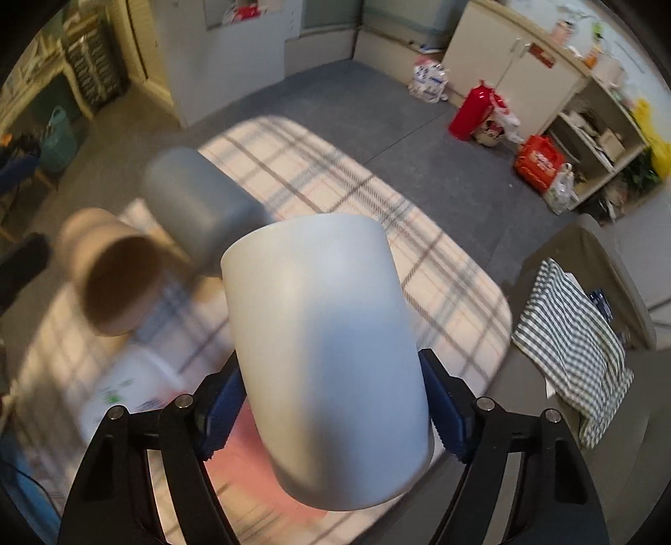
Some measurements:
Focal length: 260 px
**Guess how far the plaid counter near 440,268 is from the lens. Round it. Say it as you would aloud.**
Twenty-four centimetres.

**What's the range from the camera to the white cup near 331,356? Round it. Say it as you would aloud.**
Seven centimetres.

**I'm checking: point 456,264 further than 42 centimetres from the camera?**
No.

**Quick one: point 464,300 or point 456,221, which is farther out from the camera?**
Point 456,221.

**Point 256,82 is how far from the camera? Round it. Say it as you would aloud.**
One hundred centimetres.

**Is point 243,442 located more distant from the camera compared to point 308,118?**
No.

